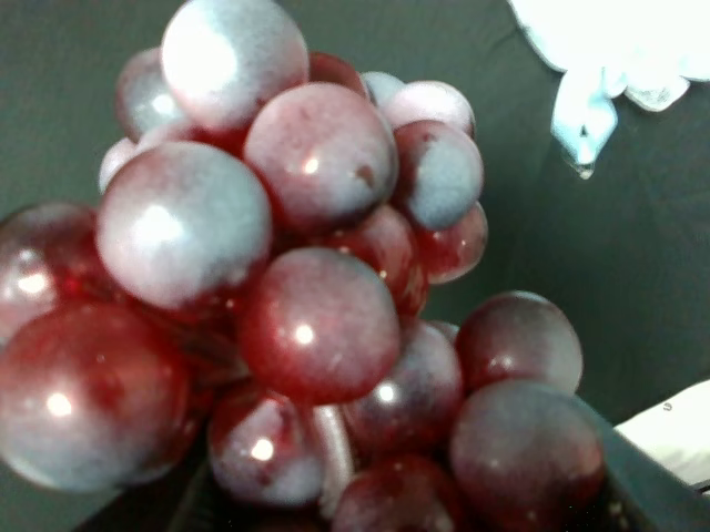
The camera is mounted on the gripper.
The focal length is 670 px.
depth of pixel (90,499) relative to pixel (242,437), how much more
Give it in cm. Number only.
28.2
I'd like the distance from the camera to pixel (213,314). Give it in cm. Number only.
8.2
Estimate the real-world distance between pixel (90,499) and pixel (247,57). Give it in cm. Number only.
34.3
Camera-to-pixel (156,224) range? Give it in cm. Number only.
7.3
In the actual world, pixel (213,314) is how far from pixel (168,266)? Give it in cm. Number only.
1.0
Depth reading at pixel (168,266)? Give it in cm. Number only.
7.3
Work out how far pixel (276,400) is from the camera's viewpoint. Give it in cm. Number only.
8.6
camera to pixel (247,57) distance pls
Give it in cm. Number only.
8.8
